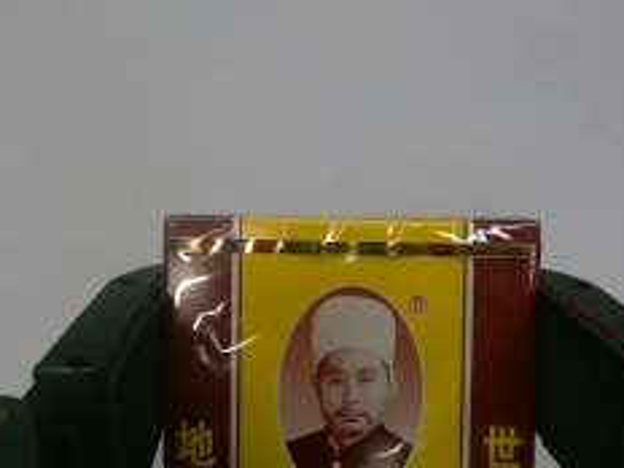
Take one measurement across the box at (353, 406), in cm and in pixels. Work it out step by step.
True size ≈ 5.2 cm
Edge pixels: (168, 406), (531, 406)
Apparent size = 531 - 168 = 363 px
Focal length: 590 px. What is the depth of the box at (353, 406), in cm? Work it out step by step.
Distance from the camera = focal length × true size / apparent size = 590 × 5.2 / 363 = 8.5 cm
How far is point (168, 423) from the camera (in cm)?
8.3
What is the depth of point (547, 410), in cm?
8.3
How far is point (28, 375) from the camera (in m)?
0.183
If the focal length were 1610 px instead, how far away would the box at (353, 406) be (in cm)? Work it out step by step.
Distance from the camera = focal length × true size / apparent size = 1610 × 5.2 / 363 = 23.1 cm
